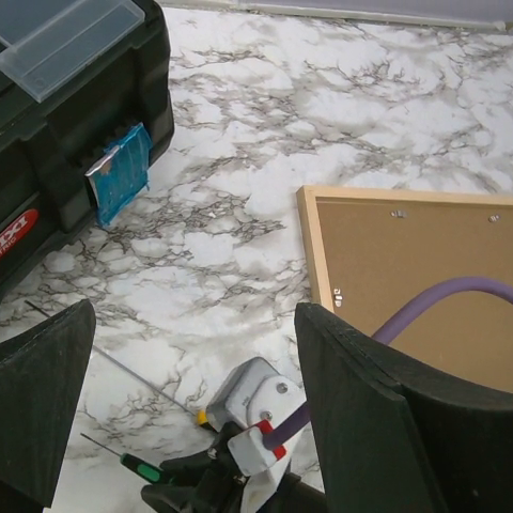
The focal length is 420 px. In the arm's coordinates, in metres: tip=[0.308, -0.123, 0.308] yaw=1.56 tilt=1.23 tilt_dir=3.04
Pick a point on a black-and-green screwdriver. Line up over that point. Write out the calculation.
Black-and-green screwdriver: pixel (150, 472)
Spot straight below the gripper: (132, 376)
Error right in the picture ≈ 0.013 m
Error up in the picture ≈ -0.078 m
Picture right, in the arm's axes = (cos(yaw), sin(yaw)) = (cos(1.56), sin(1.56)) = (0.011, 1.000)
Picture up, in the arm's axes = (-sin(yaw), cos(yaw)) = (-1.000, 0.011)
Move = error right × picture right + error up × picture up = 0.013 × (0.011, 1.000) + (-0.078) × (-1.000, 0.011) = (0.078, 0.012) m
Goal = tip + move = (0.308, -0.123) + (0.078, 0.012) = (0.386, -0.111) m
Length of the move = √(0.078² + 0.012²) = 0.079 m
Lined up before moving (within 0.02 m)? 0.079 ≥ 0.02, so no
